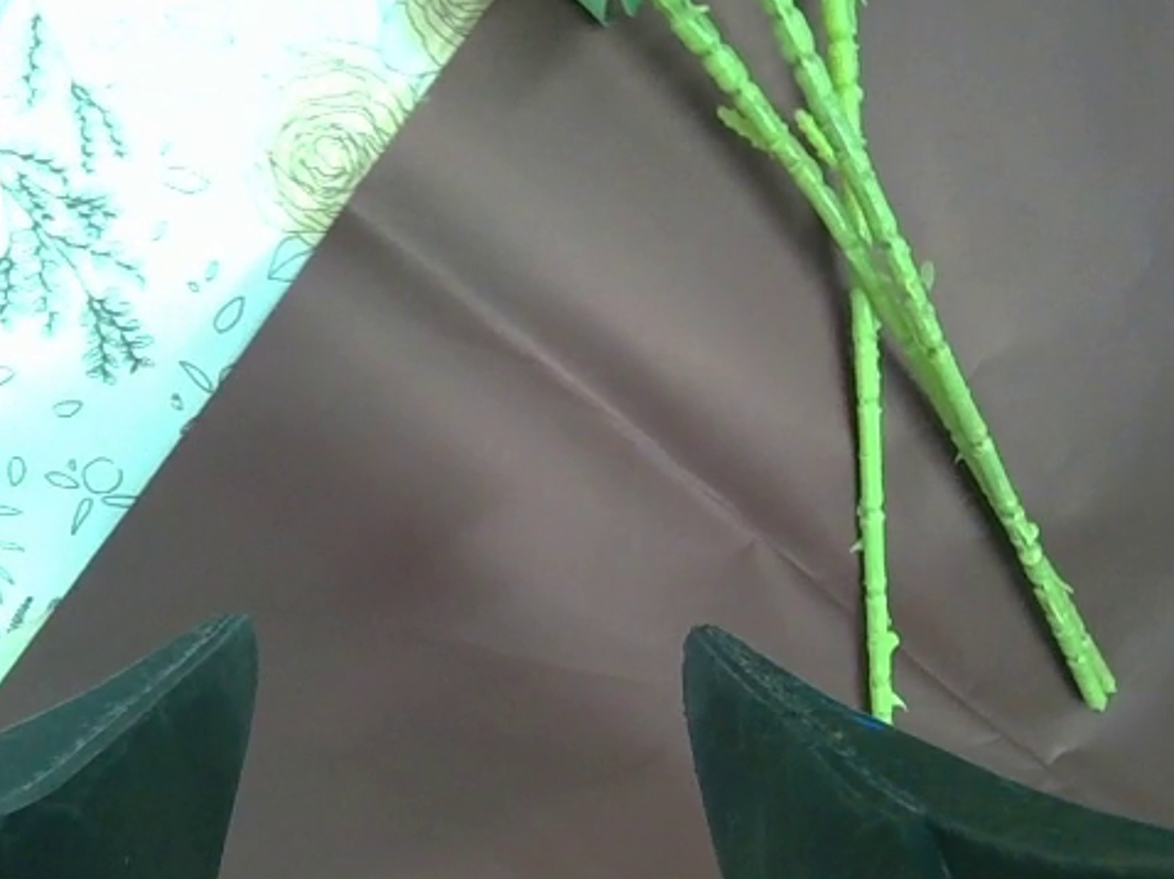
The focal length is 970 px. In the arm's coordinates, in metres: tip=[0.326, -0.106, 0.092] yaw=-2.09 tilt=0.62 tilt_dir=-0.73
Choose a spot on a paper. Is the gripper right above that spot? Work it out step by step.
Paper: pixel (28, 170)
Where the gripper would land: (423, 521)
Gap right in the image ≈ -0.078 m
Gap up in the image ≈ 0.074 m
Image right, in the arm's axes = (cos(yaw), sin(yaw)) = (cos(-2.09), sin(-2.09)) = (-0.496, -0.868)
Image up, in the arm's axes = (-sin(yaw), cos(yaw)) = (0.868, -0.496)
Move = gap right * image right + gap up * image up = -0.078 * (-0.496, -0.868) + 0.074 * (0.868, -0.496) = (0.103, 0.031) m
Target = tip + move = (0.326, -0.106) + (0.103, 0.031) = (0.429, -0.075) m
Length of the move = sqrt(0.103^2 + 0.031^2) = 0.108 m
Lined up (within 0.02 m)? 0.108 >= 0.02, so no
